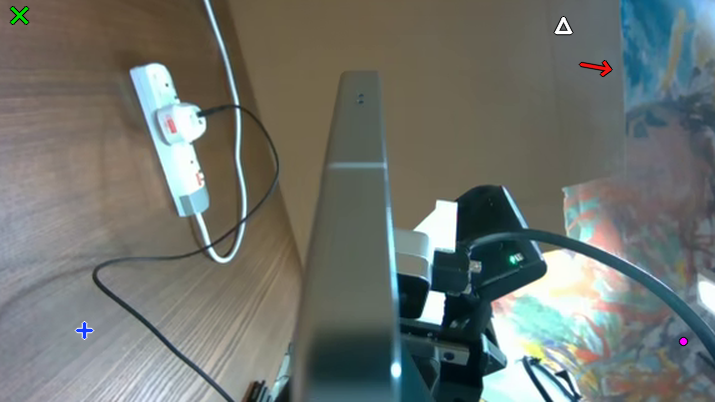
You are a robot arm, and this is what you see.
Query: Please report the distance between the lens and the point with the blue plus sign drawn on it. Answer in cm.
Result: Looks like 37.7 centimeters.
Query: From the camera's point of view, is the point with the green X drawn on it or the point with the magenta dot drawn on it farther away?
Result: The point with the magenta dot drawn on it is the farther one.
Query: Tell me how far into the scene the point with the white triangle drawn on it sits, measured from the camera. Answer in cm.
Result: 80.7 centimeters, roughly.
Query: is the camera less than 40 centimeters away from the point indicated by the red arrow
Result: No.
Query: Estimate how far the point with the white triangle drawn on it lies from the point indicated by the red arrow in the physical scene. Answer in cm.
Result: About 13.4 centimeters.
